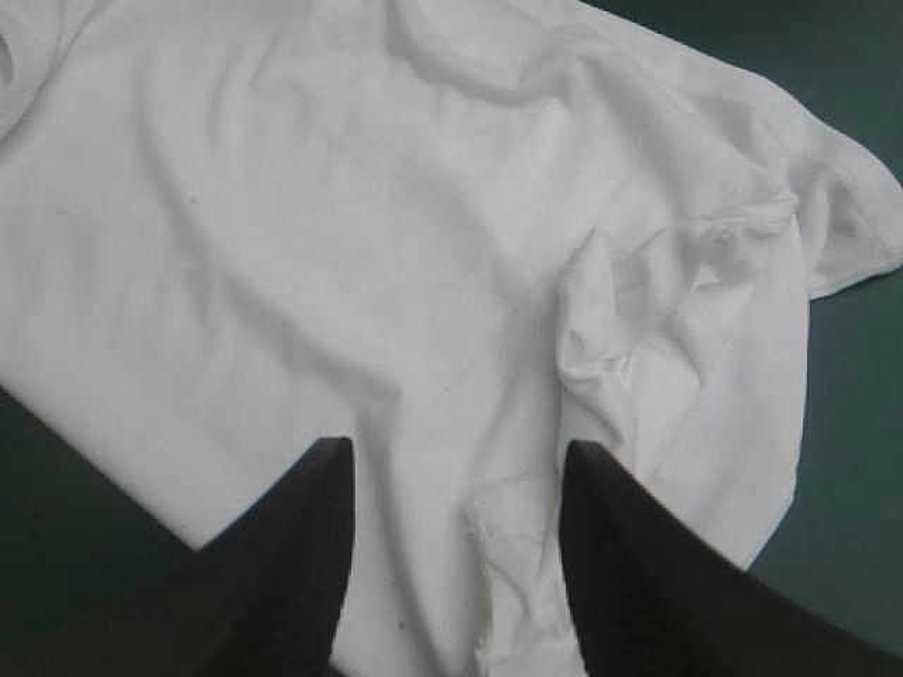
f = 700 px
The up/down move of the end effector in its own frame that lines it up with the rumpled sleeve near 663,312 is 4 cm down.
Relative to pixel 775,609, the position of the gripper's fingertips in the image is higher.
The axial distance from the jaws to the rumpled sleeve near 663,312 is 18 cm.
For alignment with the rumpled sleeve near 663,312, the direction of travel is right.
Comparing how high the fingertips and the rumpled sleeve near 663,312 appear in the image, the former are lower.
